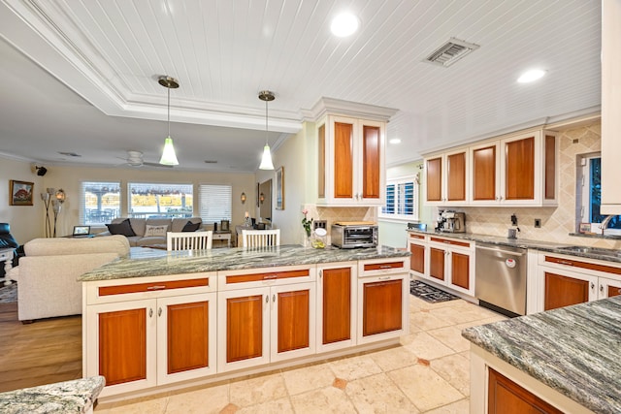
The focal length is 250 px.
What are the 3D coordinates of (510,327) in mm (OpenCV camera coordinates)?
(817, 491, 1022)

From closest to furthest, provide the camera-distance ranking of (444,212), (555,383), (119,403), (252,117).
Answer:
(555,383) < (119,403) < (252,117) < (444,212)

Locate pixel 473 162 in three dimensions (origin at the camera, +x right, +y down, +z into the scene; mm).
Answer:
(2444, -671, 3770)

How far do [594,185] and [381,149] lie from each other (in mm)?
2508

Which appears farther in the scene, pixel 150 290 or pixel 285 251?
pixel 285 251

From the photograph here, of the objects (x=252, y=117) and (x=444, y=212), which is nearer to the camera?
(x=252, y=117)

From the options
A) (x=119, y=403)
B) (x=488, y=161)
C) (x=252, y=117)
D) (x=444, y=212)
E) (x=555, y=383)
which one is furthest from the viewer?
(x=444, y=212)

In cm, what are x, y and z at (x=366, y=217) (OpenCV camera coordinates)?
(71, 14, 317)

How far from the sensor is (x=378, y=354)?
2348mm

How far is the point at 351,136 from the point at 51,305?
4.09m

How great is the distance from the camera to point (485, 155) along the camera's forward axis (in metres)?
3.60

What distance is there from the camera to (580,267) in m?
2.46

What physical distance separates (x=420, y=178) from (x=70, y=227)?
898cm

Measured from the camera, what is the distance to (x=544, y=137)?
3033mm

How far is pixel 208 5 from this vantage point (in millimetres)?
1409

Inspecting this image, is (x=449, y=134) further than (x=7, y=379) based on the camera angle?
Yes

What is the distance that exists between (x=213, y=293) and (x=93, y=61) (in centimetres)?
200

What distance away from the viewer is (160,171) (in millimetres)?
7320

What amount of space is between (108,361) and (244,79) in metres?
2.38

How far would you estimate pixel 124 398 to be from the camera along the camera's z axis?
1.78 metres

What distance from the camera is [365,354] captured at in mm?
2344

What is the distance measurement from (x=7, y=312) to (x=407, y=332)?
4.86 meters

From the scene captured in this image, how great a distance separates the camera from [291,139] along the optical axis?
3.56 metres
